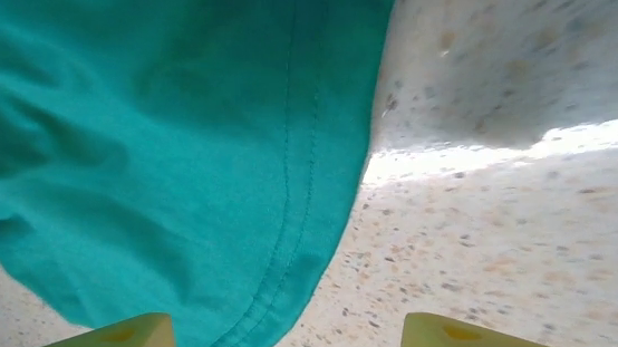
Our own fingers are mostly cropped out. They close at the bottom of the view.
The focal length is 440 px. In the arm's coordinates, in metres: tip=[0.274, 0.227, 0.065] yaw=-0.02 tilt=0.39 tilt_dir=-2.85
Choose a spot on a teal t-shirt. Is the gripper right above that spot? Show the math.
Teal t-shirt: pixel (151, 69)
Where the gripper would land: (345, 203)
Error right in the picture ≈ -0.049 m
Error up in the picture ≈ 0.041 m
Picture right, in the arm's axes = (cos(yaw), sin(yaw)) = (cos(-0.02), sin(-0.02)) = (1.000, -0.020)
Picture up, in the arm's axes = (-sin(yaw), cos(yaw)) = (0.020, 1.000)
Move = error right * picture right + error up * picture up = -0.049 * (1.000, -0.020) + 0.041 * (0.020, 1.000) = (-0.048, 0.042) m
Target = tip + move = (0.274, 0.227) + (-0.048, 0.042) = (0.226, 0.269) m
Length of the move = sqrt((-0.048)^2 + 0.042^2) = 0.064 m
Lined up (within 0.02 m)? 0.064 >= 0.02, so no
